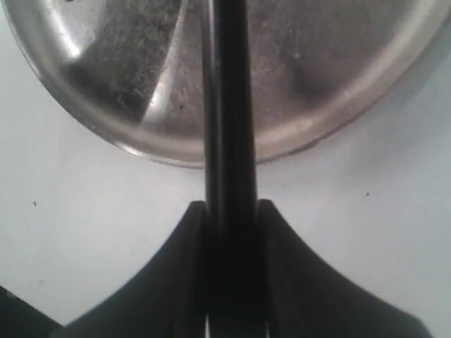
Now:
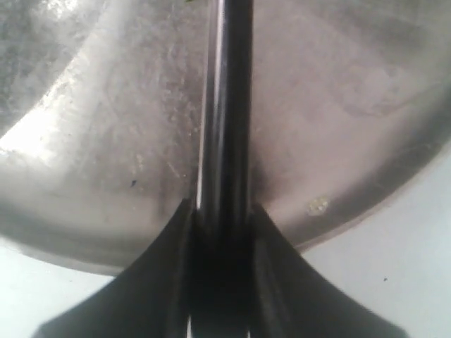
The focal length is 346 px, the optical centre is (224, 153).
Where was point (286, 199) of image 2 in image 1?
[274, 131]
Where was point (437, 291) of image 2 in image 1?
[399, 219]
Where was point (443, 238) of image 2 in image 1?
[407, 175]
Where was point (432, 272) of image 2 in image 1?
[395, 203]
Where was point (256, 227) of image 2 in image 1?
on the gripper
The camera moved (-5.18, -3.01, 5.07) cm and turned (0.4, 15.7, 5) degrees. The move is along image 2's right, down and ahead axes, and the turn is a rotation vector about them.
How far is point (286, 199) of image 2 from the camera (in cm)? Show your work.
In image 1: (274, 131)
Lens distortion: small
With the camera's turn undone = (274, 131) rotated by (-0.4, -15.7, -5) degrees = (177, 133)
Parallax in x = 177 - 286 = -109 px
Pixels from centre = 177 - 224 = -47 px
Depth = (focal length * move right - pixels from centre * move ahead) / parallax = (346 * (-5.18) - (-47) * 5.07) / (-109) = (-1792.28 - (-238.29)) / (-109) = -1553.99 / (-109) = 14.3 cm
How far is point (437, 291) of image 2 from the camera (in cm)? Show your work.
In image 1: (399, 219)
Lens distortion: small
With the camera's turn undone = (399, 219) rotated by (-0.4, -15.7, -5) degrees = (297, 205)
Parallax in x = 297 - 437 = -140 px
Pixels from centre = 297 - 224 = 73 px
Depth = (focal length * move right - pixels from centre * move ahead) / parallax = (346 * (-5.18) - 73 * 5.07) / (-140) = (-1792.28 - 370.11) / (-140) = -2162.39 / (-140) = 15.4 cm
